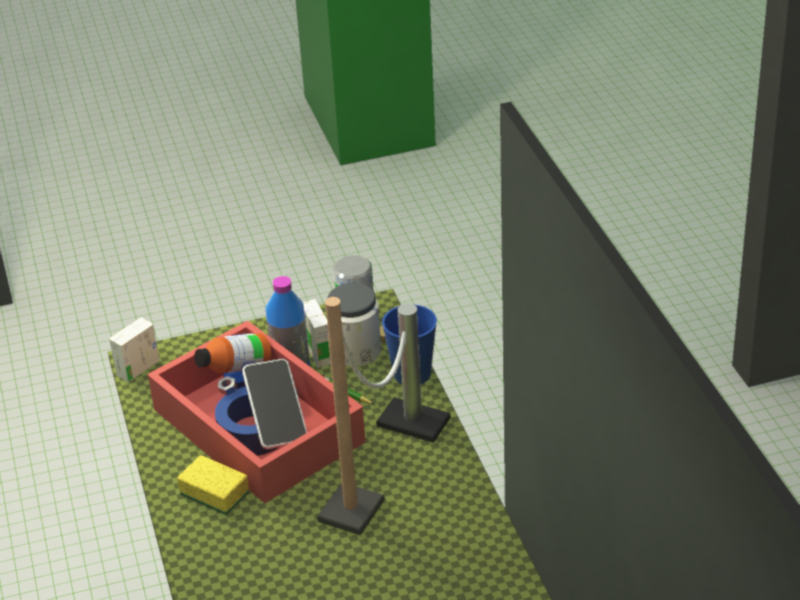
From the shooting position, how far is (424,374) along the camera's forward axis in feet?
8.957

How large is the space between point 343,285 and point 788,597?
3.235 ft

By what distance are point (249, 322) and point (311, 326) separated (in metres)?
0.106

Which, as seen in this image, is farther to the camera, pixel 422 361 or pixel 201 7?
pixel 201 7

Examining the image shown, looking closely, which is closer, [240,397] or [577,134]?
[240,397]

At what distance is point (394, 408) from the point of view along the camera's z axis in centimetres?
267.5

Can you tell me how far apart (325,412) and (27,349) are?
4.971ft

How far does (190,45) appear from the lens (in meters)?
5.138

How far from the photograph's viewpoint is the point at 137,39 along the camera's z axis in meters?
5.185

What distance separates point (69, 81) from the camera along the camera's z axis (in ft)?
16.388

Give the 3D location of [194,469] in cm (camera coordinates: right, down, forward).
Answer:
(-31.4, 25.9, 255.1)

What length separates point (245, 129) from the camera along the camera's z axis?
4729 mm

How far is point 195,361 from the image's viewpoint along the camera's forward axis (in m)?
2.674

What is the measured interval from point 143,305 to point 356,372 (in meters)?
1.789

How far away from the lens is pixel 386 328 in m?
2.713

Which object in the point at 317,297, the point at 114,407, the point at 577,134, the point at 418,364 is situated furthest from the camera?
the point at 577,134

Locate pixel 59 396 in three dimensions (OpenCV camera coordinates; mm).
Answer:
(-782, 222, 3835)
